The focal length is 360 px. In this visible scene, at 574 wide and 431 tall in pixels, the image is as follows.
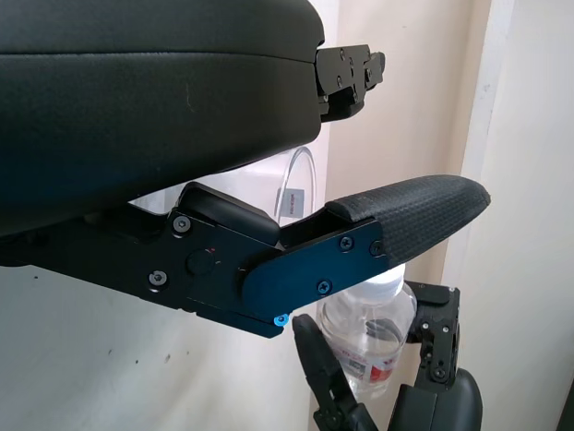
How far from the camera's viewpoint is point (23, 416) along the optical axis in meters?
0.142

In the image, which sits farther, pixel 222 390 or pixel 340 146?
pixel 340 146

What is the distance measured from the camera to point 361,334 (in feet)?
0.692

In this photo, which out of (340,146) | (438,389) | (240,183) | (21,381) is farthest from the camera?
(340,146)

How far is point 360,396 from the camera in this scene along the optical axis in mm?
239

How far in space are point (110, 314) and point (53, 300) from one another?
3.6 cm

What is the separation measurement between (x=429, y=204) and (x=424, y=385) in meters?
0.138

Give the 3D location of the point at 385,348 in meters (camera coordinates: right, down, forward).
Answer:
(0.059, 0.080, 0.217)

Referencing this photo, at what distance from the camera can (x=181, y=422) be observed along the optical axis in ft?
0.875

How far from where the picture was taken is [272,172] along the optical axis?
28.8cm

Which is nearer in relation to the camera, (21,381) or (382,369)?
(21,381)

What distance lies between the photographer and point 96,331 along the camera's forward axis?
171mm

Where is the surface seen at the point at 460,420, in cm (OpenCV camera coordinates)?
(9.0, 10.6, 18.7)

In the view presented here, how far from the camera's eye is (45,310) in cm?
14.3

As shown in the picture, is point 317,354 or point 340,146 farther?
point 340,146

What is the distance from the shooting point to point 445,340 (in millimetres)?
216

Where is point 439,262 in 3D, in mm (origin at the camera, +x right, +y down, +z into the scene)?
(299, 92, 707)

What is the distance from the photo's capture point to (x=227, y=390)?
0.345 meters

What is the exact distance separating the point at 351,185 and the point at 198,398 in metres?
0.585

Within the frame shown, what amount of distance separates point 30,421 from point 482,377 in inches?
40.48

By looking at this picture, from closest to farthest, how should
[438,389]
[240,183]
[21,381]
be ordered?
1. [21,381]
2. [438,389]
3. [240,183]

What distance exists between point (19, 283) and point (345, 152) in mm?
693

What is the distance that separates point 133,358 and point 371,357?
13.8 cm
